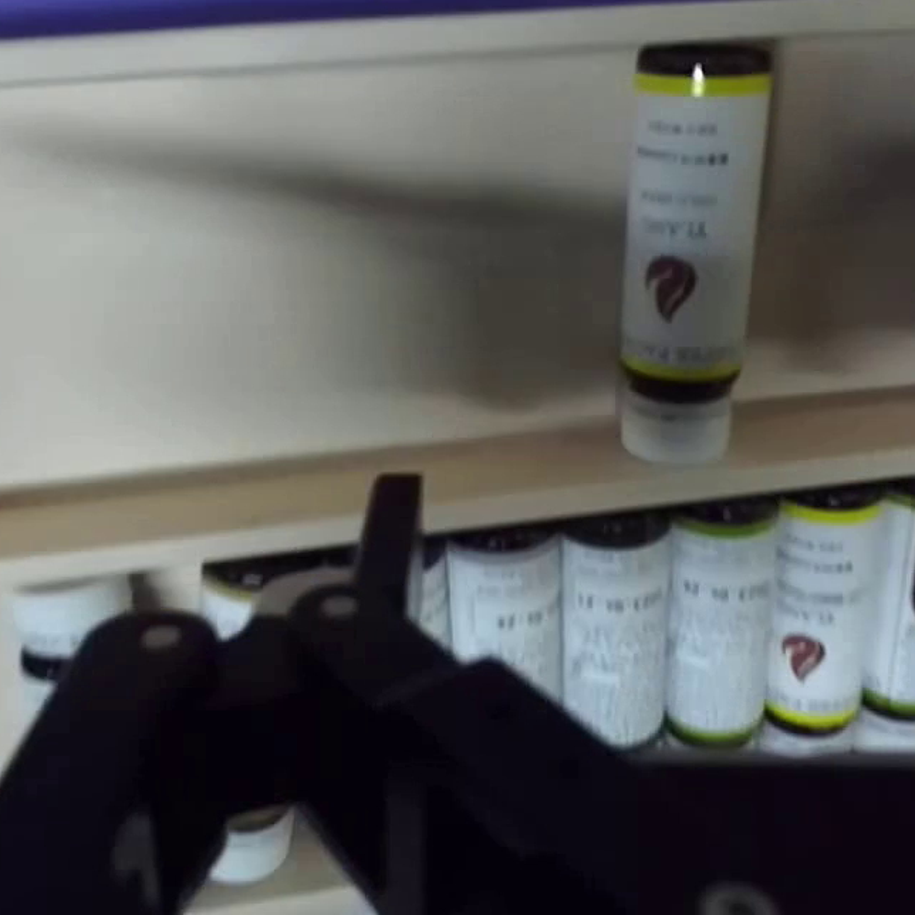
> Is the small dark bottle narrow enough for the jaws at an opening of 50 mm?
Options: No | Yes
Yes
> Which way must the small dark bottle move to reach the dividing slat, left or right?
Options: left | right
left
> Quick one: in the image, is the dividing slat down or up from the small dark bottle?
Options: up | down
down
